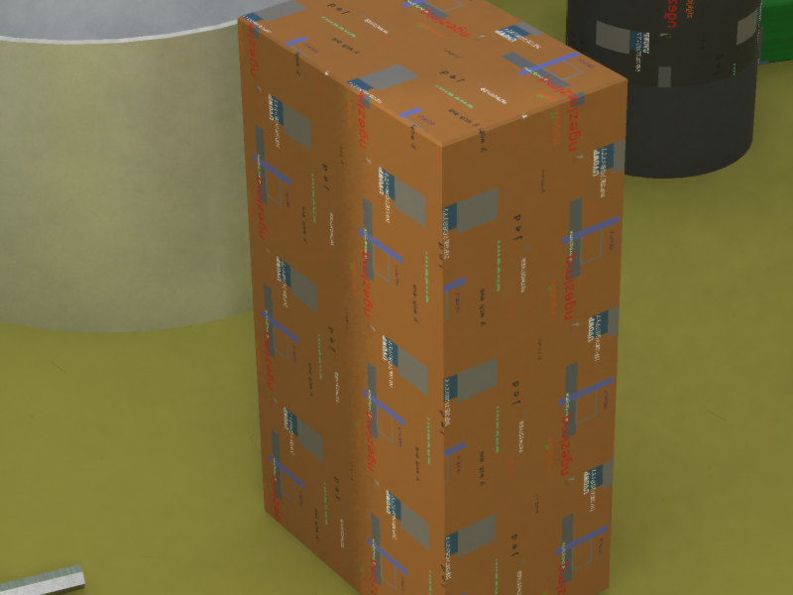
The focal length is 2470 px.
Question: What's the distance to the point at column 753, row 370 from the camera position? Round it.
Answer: Looks like 33 inches.

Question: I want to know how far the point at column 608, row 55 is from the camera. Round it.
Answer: The camera is 37 inches from the point at column 608, row 55.

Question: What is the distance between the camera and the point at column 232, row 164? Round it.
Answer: The depth is 34 inches.

